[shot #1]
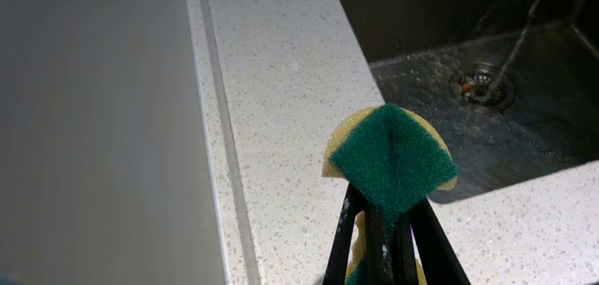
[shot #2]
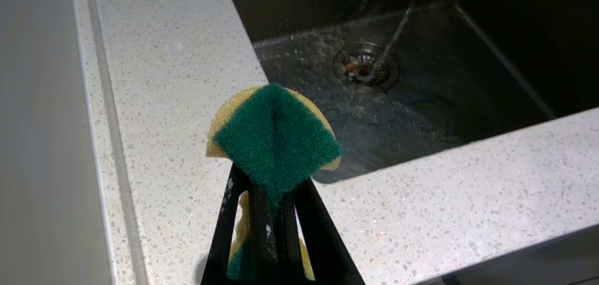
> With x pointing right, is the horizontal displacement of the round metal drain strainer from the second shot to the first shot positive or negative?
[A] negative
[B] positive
B
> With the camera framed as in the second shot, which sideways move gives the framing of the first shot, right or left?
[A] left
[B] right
A
